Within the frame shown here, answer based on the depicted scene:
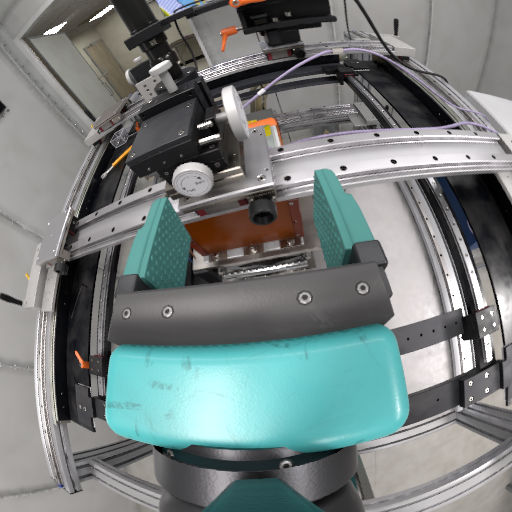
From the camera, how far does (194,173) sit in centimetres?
16.2

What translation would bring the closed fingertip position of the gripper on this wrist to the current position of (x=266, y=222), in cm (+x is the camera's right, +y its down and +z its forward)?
(1.7, -0.4, 9.1)

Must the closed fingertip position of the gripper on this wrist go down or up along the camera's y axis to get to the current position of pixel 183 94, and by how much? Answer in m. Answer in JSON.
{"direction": "up", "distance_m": 0.125}

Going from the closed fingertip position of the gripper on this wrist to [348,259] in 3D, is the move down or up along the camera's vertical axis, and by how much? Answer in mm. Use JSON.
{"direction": "down", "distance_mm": 30}

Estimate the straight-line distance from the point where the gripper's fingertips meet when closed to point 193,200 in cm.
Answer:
10.0

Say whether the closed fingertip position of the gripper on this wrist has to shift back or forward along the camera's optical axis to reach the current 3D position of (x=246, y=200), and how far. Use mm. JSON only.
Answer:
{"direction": "forward", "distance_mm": 97}

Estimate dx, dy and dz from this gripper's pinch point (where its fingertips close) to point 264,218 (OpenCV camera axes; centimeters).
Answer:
(1.5, -0.8, 9.3)

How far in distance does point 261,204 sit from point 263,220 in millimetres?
23

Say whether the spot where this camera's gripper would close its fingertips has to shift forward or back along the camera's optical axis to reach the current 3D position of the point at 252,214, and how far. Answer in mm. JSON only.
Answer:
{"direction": "forward", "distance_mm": 75}

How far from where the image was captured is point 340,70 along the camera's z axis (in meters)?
0.42

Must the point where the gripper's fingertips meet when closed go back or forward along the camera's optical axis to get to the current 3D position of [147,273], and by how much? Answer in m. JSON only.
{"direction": "back", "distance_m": 0.038}

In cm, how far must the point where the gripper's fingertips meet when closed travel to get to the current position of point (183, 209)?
10.7

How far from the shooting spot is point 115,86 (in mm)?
3495

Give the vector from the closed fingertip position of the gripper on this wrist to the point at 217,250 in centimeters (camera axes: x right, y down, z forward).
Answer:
(-8.4, 1.6, 39.9)

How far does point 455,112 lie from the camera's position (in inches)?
10.31

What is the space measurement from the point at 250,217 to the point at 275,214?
2.3 centimetres

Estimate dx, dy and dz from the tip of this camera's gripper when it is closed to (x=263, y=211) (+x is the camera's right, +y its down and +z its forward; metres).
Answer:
(0.013, -0.011, 0.072)

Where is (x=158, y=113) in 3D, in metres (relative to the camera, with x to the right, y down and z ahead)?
(-0.099, -0.144, 0.183)

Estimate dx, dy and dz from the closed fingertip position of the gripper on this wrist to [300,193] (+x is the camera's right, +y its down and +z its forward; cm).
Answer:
(5.3, -3.7, 9.9)

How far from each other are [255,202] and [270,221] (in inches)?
1.00
